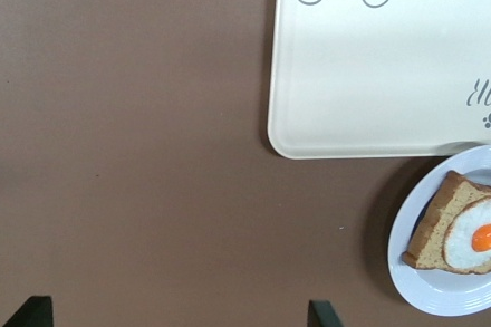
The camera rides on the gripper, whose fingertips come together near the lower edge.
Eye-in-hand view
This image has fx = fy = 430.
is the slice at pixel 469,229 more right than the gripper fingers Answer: yep
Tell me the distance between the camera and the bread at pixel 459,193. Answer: about 0.458 m
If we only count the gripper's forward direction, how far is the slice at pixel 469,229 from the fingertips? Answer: about 0.312 m
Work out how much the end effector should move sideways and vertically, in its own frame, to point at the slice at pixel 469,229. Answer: right 0.300 m, down 0.044 m
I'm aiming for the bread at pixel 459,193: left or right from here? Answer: right
